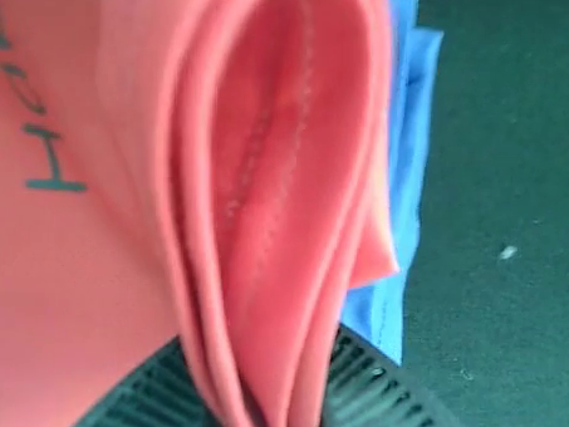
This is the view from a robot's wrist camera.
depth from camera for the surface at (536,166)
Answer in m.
0.294
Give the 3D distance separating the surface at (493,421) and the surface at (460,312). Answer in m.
0.055
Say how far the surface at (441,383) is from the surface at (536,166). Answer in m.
0.125
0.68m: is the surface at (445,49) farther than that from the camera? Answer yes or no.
no
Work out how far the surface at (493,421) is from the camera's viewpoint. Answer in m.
0.265
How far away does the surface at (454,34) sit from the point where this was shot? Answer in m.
0.289
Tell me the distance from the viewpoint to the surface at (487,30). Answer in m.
0.297
